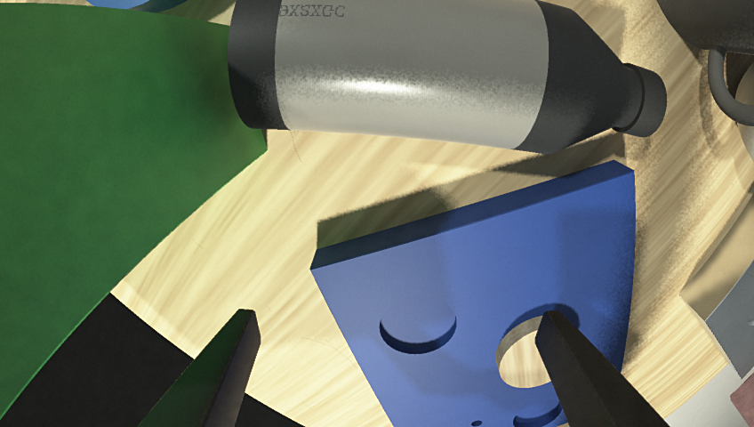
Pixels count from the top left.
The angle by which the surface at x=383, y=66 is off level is 6°.
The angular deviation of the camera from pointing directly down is 23°.
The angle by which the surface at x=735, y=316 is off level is 0°.
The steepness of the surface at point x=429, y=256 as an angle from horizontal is 0°.
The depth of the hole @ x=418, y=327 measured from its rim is 0.5cm.
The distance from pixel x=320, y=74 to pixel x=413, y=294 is 11.3cm.
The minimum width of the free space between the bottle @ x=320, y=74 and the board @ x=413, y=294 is 2.2cm.
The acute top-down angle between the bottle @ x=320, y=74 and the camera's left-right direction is 4°.
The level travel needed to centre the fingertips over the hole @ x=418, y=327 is 4.4cm.
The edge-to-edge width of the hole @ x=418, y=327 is 4.0cm.
